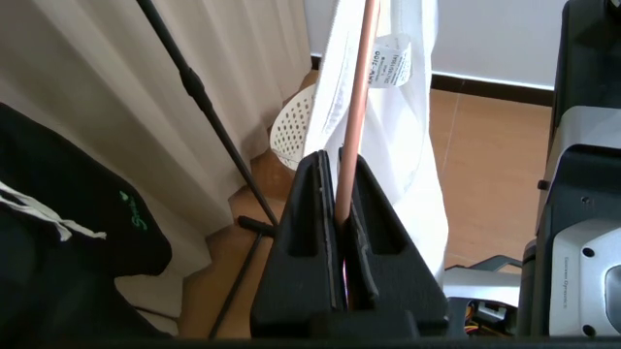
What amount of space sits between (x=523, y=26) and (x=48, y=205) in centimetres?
147.1

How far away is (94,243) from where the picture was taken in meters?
0.466

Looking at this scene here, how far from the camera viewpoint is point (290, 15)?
1.361 meters

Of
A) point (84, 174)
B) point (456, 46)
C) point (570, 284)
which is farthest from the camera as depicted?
point (456, 46)

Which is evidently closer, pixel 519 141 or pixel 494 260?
pixel 494 260

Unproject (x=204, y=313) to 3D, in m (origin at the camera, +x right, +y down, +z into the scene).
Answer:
(-0.373, 0.512, 1.158)

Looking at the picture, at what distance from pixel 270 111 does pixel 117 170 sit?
0.728m

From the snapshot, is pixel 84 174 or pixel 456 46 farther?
pixel 456 46

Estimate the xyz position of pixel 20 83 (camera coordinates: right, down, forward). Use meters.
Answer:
(-0.509, -0.162, 0.566)

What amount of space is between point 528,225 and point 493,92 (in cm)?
62.2

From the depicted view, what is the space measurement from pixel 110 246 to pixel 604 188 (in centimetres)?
63.5

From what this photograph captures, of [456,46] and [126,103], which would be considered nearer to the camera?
[126,103]

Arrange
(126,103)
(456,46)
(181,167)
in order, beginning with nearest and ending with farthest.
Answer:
1. (126,103)
2. (181,167)
3. (456,46)

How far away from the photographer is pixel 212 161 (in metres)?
1.151

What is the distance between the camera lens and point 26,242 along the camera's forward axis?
0.353 meters

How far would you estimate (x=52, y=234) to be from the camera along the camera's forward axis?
0.398 m

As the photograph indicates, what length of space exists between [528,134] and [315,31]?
1.054 metres

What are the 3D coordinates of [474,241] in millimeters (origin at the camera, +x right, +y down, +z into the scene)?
(600, 241, 1118)

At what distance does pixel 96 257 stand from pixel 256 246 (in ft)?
2.706

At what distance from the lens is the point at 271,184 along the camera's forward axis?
4.635ft

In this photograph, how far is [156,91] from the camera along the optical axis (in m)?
0.819

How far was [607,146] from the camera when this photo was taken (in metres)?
0.292

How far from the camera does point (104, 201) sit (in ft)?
1.762
